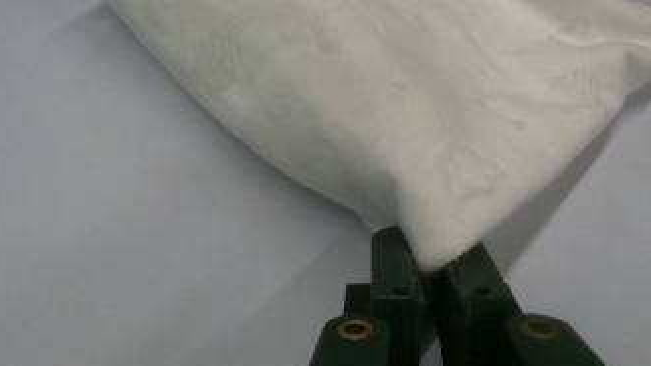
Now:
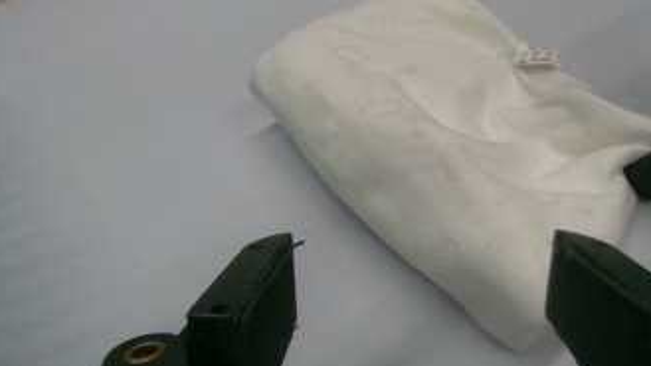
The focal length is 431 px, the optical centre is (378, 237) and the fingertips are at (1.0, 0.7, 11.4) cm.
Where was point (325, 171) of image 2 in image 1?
[169, 62]
